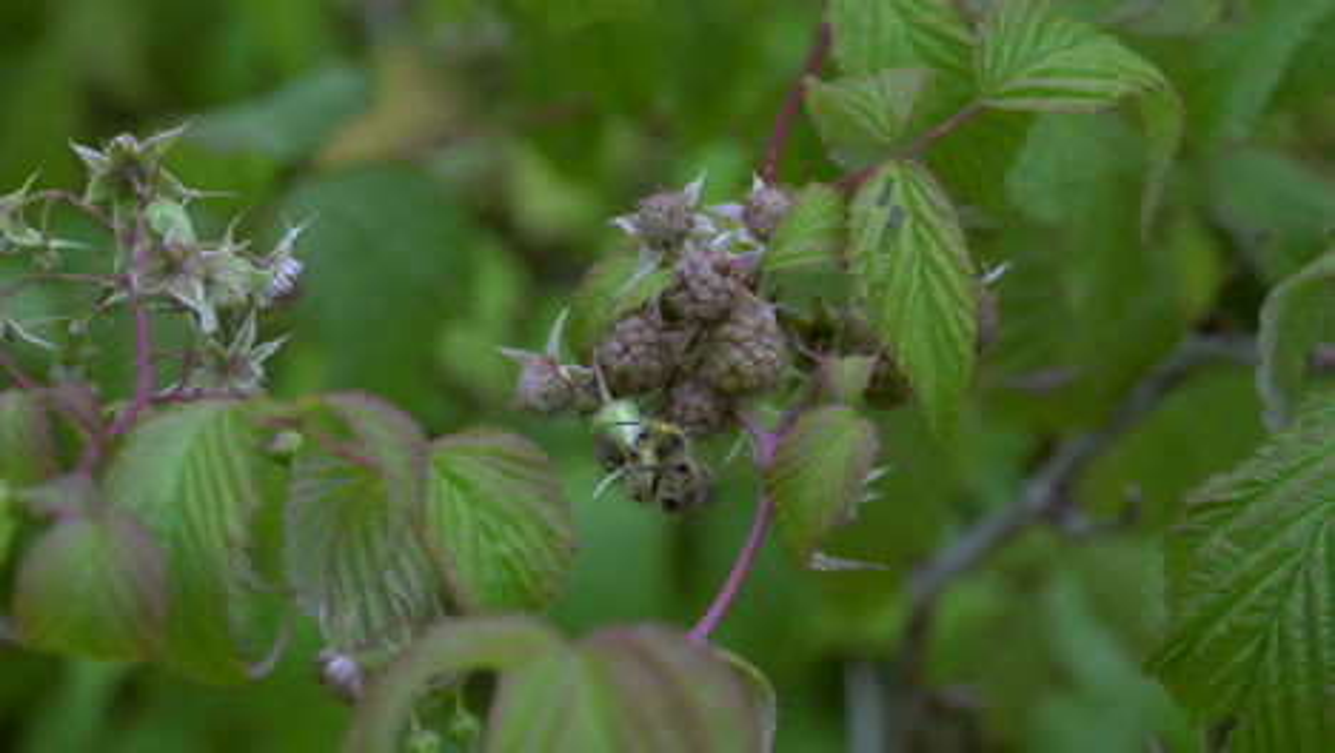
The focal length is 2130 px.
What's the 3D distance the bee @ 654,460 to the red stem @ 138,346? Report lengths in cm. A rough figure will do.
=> Roughly 6 cm
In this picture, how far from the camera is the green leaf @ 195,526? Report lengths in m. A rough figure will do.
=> Roughly 0.23 m
